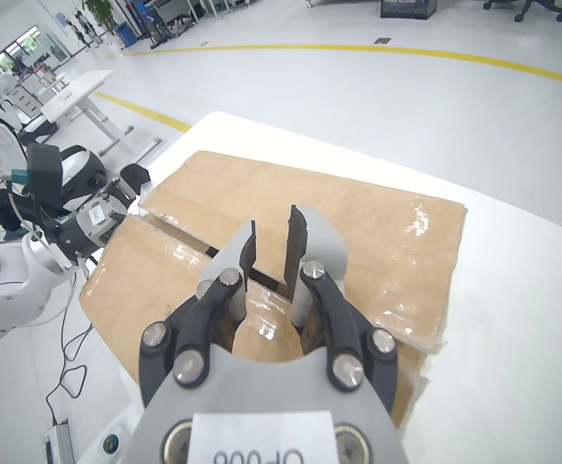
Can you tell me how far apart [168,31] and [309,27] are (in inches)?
132.41

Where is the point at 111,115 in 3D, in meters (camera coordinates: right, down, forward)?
(-2.146, -1.489, 2.729)

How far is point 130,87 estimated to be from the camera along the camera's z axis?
10.136ft

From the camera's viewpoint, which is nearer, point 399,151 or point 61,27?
point 399,151

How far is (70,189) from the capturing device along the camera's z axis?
1649mm

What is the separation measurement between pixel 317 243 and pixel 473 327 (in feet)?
0.935

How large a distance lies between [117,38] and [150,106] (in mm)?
4448

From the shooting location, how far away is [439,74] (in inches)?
52.00

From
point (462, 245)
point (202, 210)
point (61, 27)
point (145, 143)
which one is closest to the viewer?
point (202, 210)

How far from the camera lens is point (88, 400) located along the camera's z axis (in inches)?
37.47

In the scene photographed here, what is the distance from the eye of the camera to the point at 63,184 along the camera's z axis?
62.74 inches

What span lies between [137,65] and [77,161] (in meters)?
3.217

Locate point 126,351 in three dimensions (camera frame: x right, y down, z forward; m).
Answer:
(-0.129, 0.111, 0.182)

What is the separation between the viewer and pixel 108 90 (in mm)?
3415

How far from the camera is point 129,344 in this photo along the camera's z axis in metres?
0.185

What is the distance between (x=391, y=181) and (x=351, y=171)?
0.074 metres

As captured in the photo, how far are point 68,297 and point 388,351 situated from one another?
6.287 feet

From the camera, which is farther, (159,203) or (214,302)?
(159,203)

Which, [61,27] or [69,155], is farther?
[61,27]

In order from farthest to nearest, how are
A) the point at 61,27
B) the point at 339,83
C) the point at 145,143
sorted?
1. the point at 61,27
2. the point at 145,143
3. the point at 339,83

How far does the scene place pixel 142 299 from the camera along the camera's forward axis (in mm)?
204

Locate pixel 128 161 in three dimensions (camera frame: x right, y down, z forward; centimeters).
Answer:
(-133.0, -60.5, 193.2)

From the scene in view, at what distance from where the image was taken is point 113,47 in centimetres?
477.0
